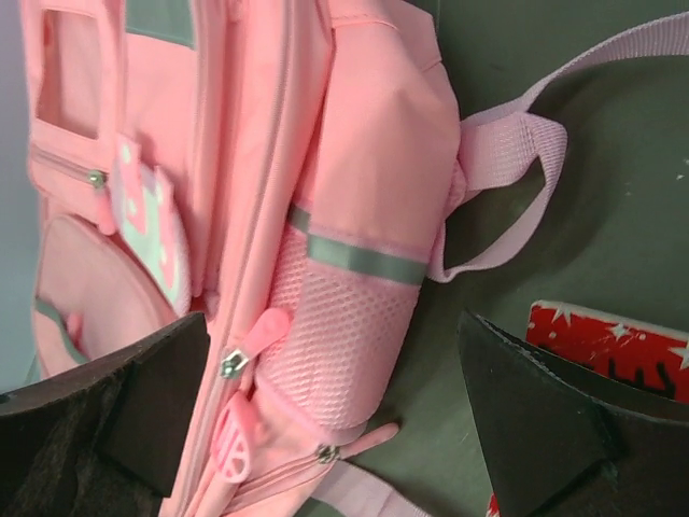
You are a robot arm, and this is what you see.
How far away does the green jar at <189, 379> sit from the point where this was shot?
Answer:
I don't see any green jar in this image.
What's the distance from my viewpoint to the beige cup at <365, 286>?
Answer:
There isn't a beige cup in this view.
how far away is the student bag at <355, 140> from pixel <462, 323>
Answer:
7.5 centimeters
Let me check the distance from pixel <326, 413> to pixel <179, 85>.
Answer:
16.2 centimeters
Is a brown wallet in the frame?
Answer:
no
